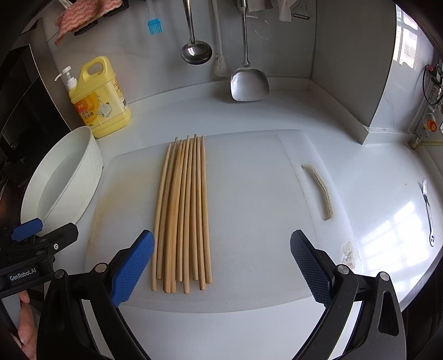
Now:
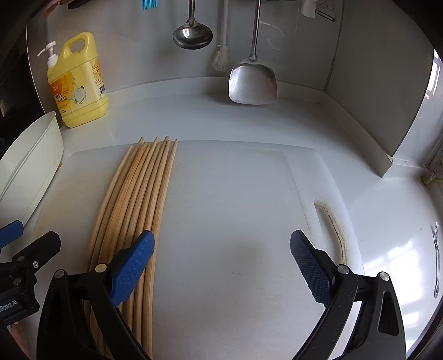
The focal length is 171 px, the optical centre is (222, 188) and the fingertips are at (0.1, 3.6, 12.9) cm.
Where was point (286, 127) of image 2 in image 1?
[279, 115]
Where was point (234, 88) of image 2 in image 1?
[235, 90]
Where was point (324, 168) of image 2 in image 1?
[309, 143]
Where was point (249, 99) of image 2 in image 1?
[247, 97]
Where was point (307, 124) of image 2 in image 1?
[297, 110]
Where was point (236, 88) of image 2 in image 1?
[237, 90]
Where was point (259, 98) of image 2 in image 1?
[255, 95]
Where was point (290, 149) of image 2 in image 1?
[283, 132]
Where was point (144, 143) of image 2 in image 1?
[180, 141]
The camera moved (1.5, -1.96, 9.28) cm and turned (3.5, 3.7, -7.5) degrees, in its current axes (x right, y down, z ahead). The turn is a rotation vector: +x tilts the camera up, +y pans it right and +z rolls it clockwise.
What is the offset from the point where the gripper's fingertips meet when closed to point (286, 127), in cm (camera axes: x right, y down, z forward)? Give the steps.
Same point in image 1: (279, 115)
Lens distortion: too large to triangulate
Depth by eye ≈ 26.0 cm
Right of the camera ≈ 10.7 cm
Down from the camera ≈ -10.3 cm
From the fingertips = (right, down, depth) − fingertips = (10.7, -10.3, 26.0) − (0.1, 3.6, 12.9) = (10.6, -13.9, 13.1) cm
If I closed now, would that point be between the fingertips? no
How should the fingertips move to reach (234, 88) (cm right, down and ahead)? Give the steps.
Same point in image 1: (235, 90)
Lens distortion: too large to triangulate
Depth by eye ≈ 27.3 cm
Right of the camera ≈ 2.1 cm
Down from the camera ≈ -18.3 cm
From the fingertips = (right, down, depth) − fingertips = (2.1, -18.3, 27.3) − (0.1, 3.6, 12.9) = (2.0, -21.9, 14.4) cm
If I closed now, would that point be between the fingertips? no
